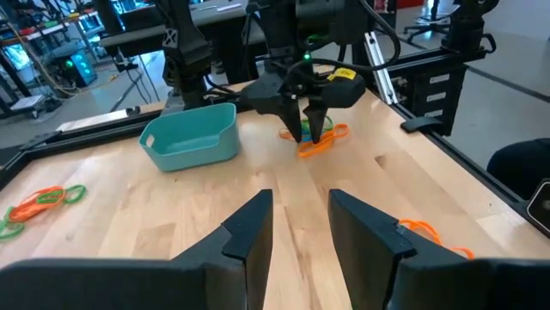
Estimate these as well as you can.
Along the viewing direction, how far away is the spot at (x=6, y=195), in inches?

18.8

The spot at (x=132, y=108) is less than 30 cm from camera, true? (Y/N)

N.

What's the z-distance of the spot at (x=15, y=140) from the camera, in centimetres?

291.8

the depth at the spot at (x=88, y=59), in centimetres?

399.9

